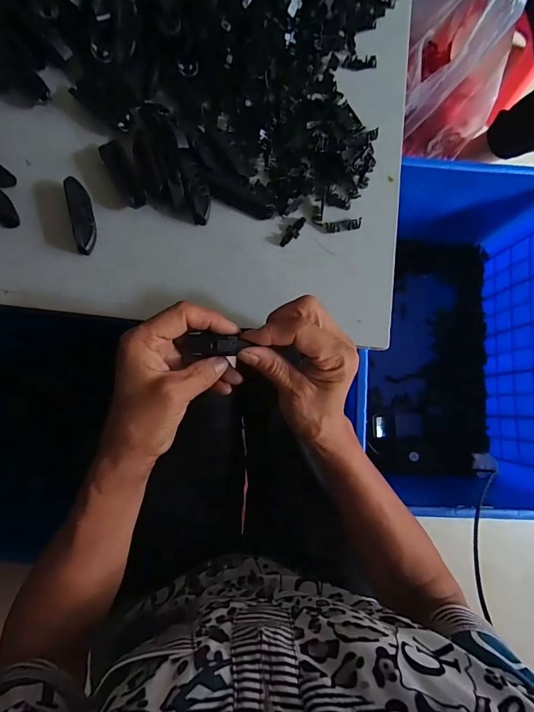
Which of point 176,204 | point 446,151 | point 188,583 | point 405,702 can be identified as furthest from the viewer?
point 446,151

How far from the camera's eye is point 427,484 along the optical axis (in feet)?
2.813

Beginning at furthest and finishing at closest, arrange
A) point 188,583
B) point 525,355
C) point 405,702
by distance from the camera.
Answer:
point 525,355 > point 188,583 > point 405,702

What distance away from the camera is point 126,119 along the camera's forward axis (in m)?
0.370

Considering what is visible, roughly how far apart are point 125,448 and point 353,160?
0.344 m

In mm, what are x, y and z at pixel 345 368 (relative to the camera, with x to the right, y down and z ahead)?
(56, 9, 273)

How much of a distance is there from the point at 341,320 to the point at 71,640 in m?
0.359

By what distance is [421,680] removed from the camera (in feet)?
0.747

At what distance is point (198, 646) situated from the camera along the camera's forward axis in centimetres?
24.6

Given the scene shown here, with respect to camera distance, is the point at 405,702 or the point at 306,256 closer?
the point at 405,702

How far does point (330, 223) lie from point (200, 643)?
0.361 meters

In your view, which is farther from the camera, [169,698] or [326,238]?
[326,238]

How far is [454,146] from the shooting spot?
2.869 ft

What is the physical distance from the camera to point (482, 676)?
237mm

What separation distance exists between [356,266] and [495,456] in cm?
71.5

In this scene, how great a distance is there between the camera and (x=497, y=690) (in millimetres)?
226

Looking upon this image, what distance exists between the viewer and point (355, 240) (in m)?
0.378

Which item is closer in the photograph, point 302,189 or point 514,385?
point 302,189

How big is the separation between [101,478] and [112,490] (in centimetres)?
1.2

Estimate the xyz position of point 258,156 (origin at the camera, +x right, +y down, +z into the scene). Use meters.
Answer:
(-0.008, -0.201, 0.384)

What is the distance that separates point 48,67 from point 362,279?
38.4 centimetres

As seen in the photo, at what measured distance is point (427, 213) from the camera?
0.775 meters

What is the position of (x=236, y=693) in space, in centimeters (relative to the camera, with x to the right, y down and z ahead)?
(-1.8, 20.0, 22.5)
